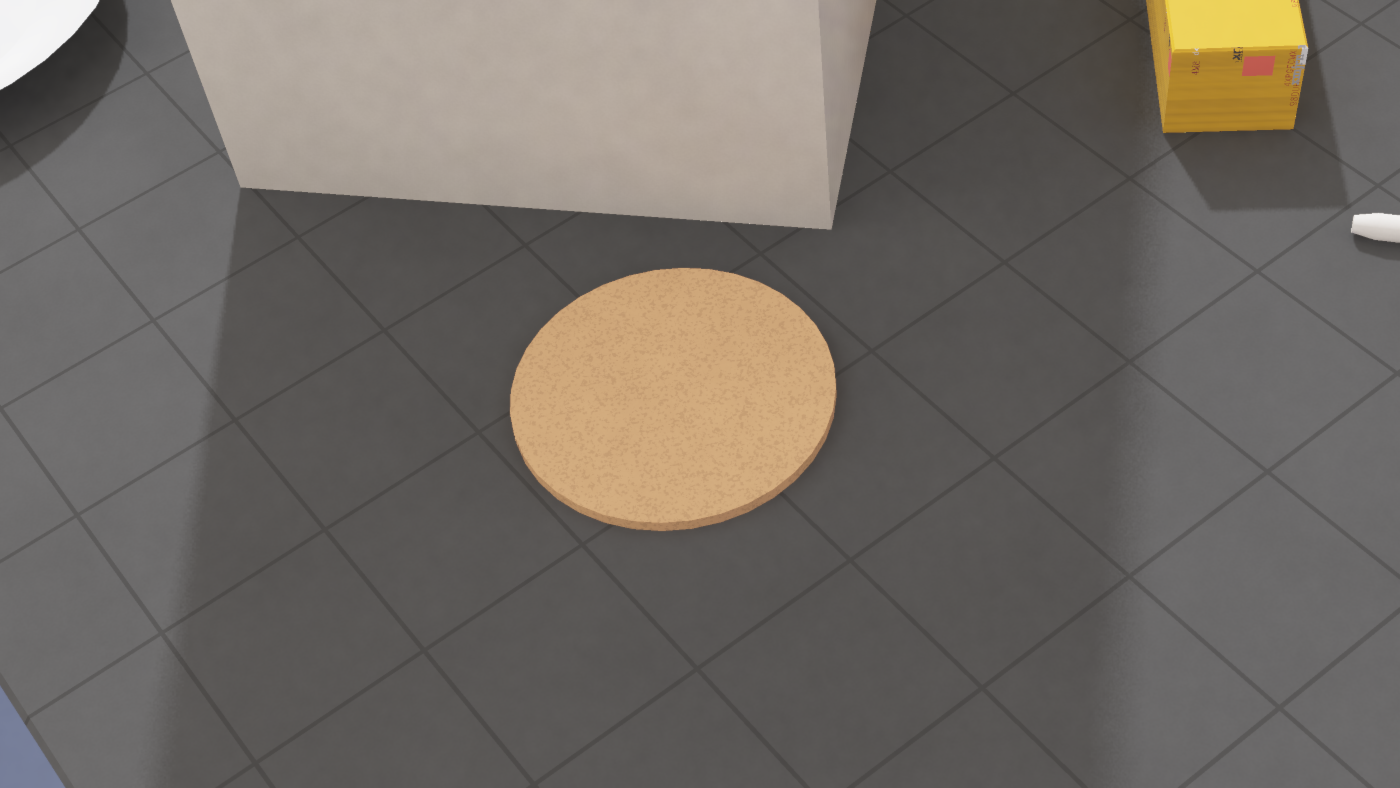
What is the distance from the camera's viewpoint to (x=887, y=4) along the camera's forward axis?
0.71m

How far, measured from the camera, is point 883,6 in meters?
0.71

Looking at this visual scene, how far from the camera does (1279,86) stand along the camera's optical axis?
644 mm

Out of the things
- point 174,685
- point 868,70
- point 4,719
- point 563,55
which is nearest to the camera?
point 174,685

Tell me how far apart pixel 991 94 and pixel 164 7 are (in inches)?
11.98

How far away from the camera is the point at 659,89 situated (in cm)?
61.5

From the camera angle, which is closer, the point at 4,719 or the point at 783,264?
the point at 783,264

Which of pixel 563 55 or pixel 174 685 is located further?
pixel 563 55

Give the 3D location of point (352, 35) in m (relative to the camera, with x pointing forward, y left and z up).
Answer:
(0.621, 0.106, 0.109)

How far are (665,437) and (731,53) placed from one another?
114 millimetres

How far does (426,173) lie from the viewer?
0.66 metres

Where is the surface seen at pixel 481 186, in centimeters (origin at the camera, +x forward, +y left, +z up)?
(66.4, 7.1, 6.7)

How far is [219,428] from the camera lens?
24.41 inches

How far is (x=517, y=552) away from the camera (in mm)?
581

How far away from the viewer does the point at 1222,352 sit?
604 mm

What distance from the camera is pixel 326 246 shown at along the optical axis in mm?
665

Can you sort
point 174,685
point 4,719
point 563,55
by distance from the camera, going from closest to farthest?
point 174,685 < point 563,55 < point 4,719

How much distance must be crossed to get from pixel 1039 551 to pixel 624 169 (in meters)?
0.18

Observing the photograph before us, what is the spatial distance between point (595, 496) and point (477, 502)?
3.6cm

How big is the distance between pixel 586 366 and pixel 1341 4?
0.29 metres

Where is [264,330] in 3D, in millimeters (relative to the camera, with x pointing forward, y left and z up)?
(644, 137, 20)

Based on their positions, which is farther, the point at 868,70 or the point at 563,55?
the point at 868,70

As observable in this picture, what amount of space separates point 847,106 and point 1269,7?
0.446ft
